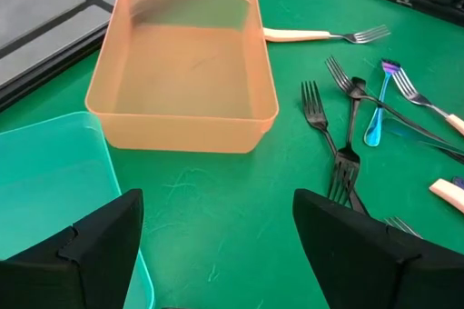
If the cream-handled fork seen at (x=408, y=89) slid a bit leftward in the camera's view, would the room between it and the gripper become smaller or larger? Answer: smaller
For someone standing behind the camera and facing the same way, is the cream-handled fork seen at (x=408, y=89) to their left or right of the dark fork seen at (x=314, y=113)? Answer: right
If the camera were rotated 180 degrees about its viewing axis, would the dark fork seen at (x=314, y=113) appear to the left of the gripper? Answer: yes
